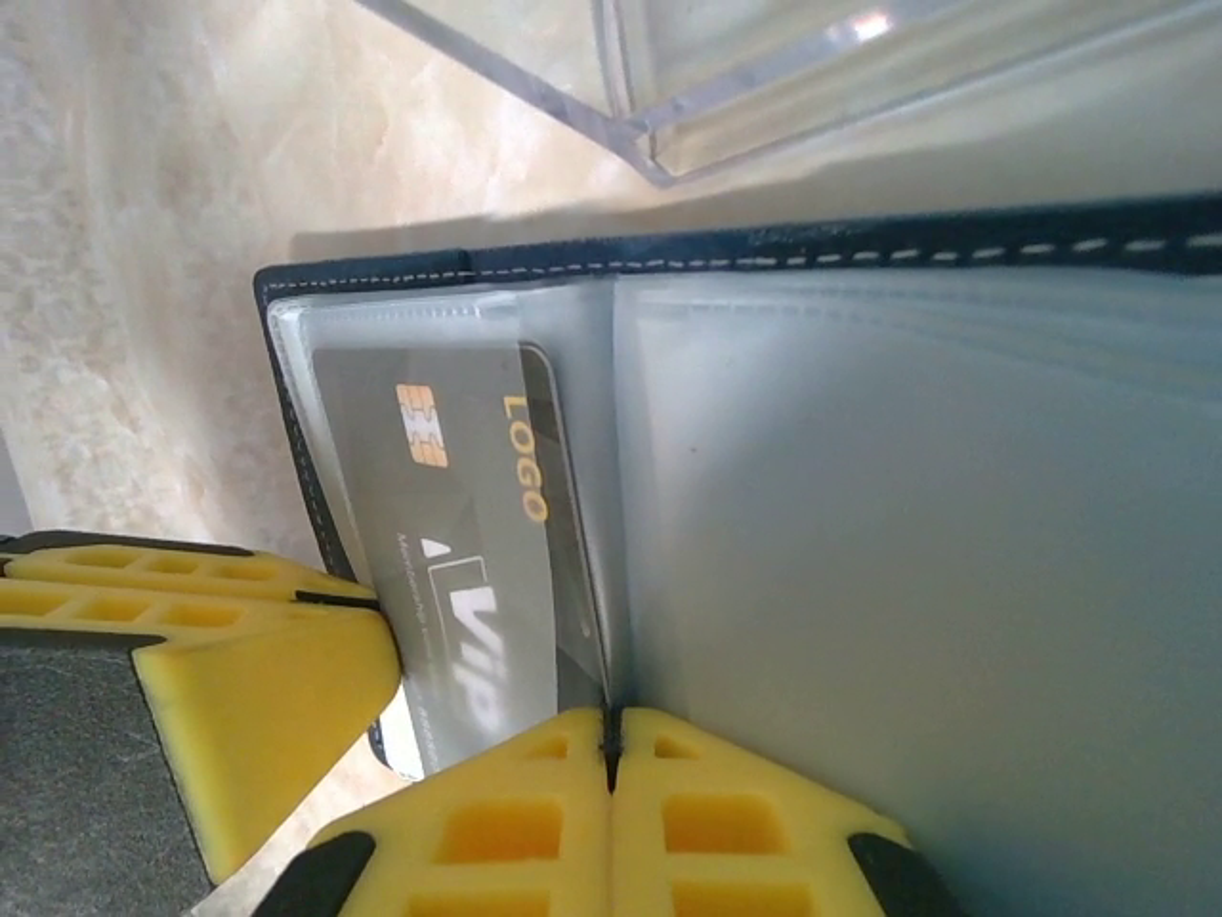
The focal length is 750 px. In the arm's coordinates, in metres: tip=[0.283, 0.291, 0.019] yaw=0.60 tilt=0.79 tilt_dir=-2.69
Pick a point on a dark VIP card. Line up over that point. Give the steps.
Dark VIP card: pixel (447, 434)
Spot straight below the gripper: (657, 721)
Gap right in the image ≈ -0.031 m
Gap up in the image ≈ 0.034 m
Image right, in the arm's axes = (cos(yaw), sin(yaw)) = (cos(0.60), sin(0.60)) = (0.825, 0.565)
Image up, in the arm's axes = (-sin(yaw), cos(yaw)) = (-0.565, 0.825)
Move = gap right · image right + gap up · image up = -0.031 · (0.825, 0.565) + 0.034 · (-0.565, 0.825) = (-0.045, 0.011) m
Goal = tip + move = (0.283, 0.291) + (-0.045, 0.011) = (0.238, 0.302) m
Distance to move = √((-0.045)² + 0.011²) = 0.046 m
Already lined up (within 0.02 m)? 0.046 ≥ 0.02, so no
